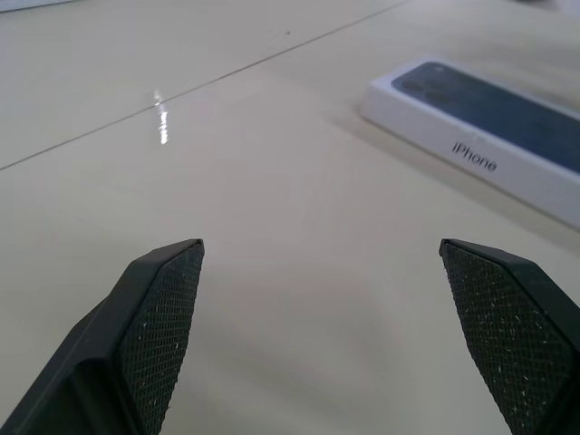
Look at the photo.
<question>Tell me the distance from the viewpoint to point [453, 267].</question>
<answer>0.097 meters.</answer>
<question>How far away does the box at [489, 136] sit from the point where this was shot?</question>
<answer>0.218 meters.</answer>
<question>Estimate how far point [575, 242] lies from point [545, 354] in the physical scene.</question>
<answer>0.195 meters.</answer>
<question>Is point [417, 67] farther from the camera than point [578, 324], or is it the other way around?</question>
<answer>Point [417, 67].</answer>
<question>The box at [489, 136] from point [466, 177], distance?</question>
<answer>0.035 meters.</answer>
